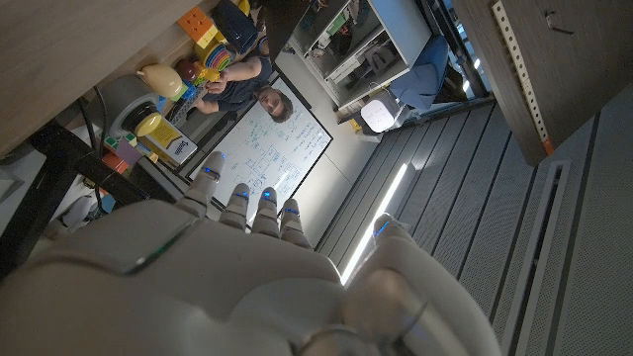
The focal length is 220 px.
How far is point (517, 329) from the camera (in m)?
0.990
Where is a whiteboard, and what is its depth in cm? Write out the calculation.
Position in the image: (273, 151)
Edges: (234, 126), (299, 184)
Apparent size = √((299 - 234)² + (184 - 126)²) = 87 px
Actual size ≈ 73.4 cm
Depth = focal length × actual size / apparent size = 220 × 73.4 / 87 = 185.6 cm
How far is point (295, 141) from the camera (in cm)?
204.7
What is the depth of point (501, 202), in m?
1.348
